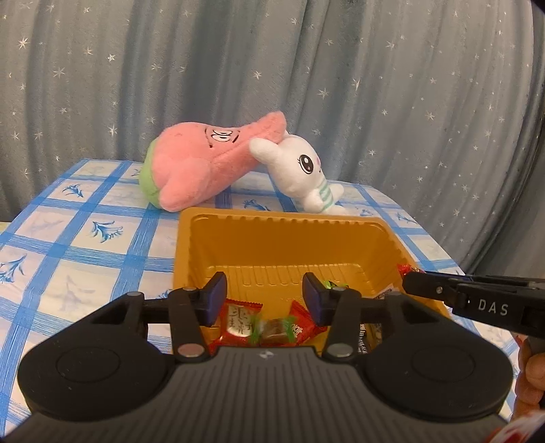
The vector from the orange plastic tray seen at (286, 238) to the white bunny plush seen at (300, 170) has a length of 10 cm.
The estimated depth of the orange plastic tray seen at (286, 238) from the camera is 30 cm.
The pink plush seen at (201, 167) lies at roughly 33 cm from the camera.
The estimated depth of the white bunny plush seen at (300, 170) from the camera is 34 cm.
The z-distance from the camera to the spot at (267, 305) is 26 cm.
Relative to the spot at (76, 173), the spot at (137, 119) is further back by 9 cm.
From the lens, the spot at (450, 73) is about 52 cm away.
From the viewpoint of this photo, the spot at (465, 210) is 84 cm away.
